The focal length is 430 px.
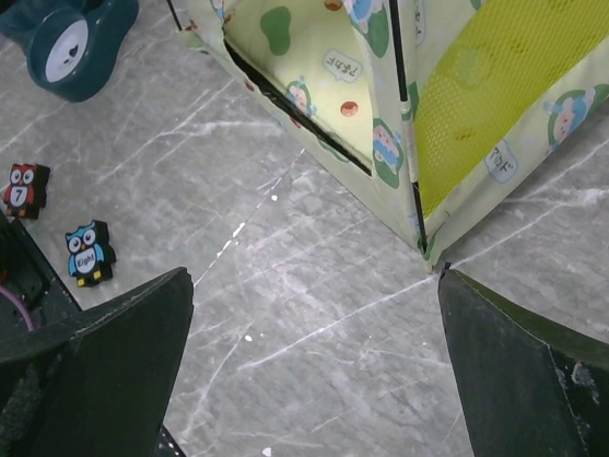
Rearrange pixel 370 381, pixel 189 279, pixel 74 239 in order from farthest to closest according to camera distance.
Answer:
pixel 74 239, pixel 370 381, pixel 189 279

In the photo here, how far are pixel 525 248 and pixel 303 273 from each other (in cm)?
20.0

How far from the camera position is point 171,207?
492mm

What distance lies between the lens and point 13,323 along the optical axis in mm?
553

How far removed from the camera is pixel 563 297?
32.9 centimetres

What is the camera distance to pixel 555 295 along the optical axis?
331mm

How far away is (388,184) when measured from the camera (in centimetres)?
31.5

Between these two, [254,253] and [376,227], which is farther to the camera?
[254,253]

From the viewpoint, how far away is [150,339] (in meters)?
0.117

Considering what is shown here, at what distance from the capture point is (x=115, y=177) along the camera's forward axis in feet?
1.745

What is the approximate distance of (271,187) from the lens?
1.463 feet

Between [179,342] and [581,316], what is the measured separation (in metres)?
0.317

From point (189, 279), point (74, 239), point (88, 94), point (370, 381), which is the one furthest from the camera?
point (88, 94)

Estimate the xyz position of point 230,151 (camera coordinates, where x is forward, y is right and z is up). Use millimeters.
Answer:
(472, -80, 84)

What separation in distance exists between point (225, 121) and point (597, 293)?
0.392 metres

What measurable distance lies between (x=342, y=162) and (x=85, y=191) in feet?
1.168

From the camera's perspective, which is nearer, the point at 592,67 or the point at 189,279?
the point at 189,279

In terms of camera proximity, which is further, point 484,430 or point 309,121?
point 309,121

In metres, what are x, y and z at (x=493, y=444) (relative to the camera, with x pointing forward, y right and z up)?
(0.097, 0.044, -0.050)

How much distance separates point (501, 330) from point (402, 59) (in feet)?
0.507

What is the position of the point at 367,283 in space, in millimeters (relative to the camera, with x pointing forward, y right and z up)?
(393, 58, -51)

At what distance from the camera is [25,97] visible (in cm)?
62.0
